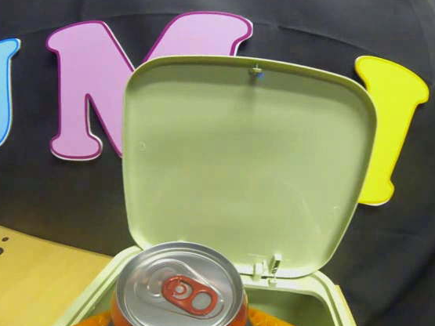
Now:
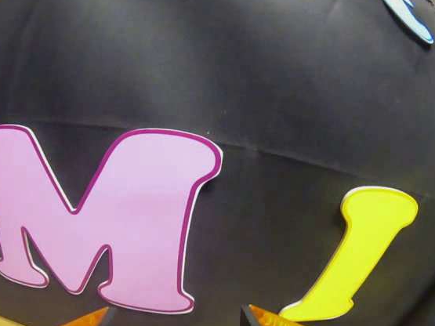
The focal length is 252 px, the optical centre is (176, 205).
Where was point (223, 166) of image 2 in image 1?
[254, 32]
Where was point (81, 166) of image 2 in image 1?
[145, 40]
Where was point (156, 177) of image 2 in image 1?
[204, 41]
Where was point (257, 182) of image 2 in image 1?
[281, 46]
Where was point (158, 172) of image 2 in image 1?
[206, 38]
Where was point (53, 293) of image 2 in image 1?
[103, 169]
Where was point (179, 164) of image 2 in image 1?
[221, 30]
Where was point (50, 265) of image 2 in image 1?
[107, 128]
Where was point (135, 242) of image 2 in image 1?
hidden
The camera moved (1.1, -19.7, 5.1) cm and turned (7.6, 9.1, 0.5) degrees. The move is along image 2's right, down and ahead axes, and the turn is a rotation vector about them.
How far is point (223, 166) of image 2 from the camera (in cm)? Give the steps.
In image 1: (254, 32)
Lens distortion: too large to triangulate
Depth ≈ 27.2 cm
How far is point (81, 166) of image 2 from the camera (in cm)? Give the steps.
In image 1: (145, 40)
Lens distortion: too large to triangulate
Depth ≈ 28.3 cm
